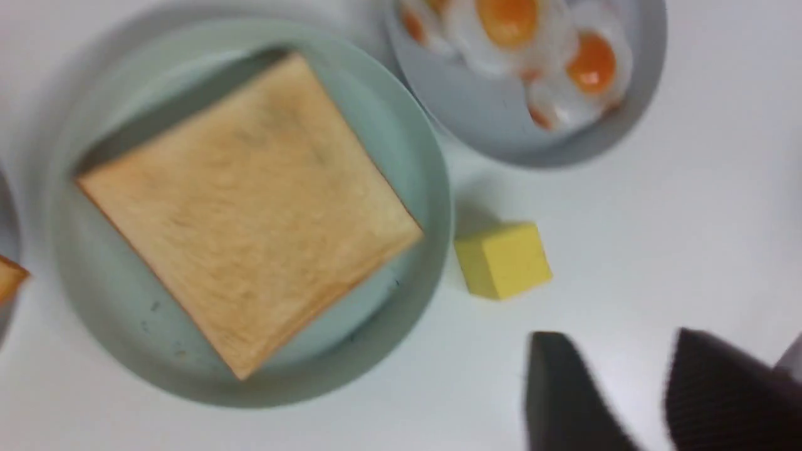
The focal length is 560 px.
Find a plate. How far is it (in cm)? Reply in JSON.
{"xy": [138, 321], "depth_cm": 26.5}
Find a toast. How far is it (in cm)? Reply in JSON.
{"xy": [252, 204], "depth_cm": 26.8}
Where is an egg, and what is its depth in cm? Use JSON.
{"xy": [510, 35], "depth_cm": 31.7}
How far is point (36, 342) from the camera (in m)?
0.253
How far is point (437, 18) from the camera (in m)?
0.308
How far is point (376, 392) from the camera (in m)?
0.309
